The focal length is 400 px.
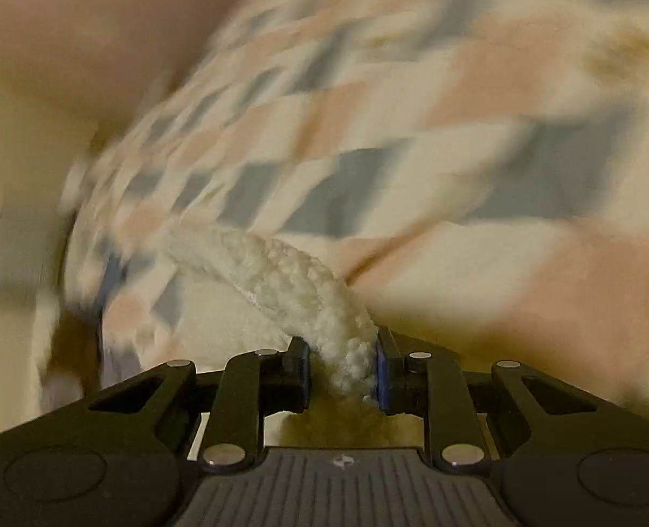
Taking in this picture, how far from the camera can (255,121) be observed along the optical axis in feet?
1.98

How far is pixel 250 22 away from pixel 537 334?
850mm

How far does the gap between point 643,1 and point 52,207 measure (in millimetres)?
1745

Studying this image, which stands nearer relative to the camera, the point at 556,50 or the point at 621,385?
the point at 621,385

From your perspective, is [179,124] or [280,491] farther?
[179,124]

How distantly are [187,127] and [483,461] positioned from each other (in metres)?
0.90

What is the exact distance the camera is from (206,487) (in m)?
0.05

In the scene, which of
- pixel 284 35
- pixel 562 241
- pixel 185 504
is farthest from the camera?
pixel 284 35

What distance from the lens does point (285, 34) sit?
0.63 metres

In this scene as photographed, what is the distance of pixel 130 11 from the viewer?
4.614 ft

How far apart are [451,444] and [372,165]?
0.37 m

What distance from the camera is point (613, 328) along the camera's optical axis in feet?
0.68

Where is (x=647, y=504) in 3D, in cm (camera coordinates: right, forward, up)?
(4.5, 3.6, -3.5)

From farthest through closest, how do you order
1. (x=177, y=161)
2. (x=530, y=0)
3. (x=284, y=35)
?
(x=177, y=161)
(x=284, y=35)
(x=530, y=0)

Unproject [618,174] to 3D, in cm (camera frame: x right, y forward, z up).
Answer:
(20.8, 22.8, 6.2)

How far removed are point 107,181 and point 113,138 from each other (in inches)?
10.51

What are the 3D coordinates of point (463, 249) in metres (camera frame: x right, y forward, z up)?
(0.108, 0.302, 0.011)

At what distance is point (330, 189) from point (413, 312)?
0.19 meters

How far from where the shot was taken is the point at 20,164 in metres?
1.42

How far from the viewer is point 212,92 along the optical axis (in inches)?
30.87

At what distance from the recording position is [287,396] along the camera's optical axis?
9.7 centimetres

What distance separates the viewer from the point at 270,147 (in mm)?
554

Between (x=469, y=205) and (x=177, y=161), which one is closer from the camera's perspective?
(x=469, y=205)
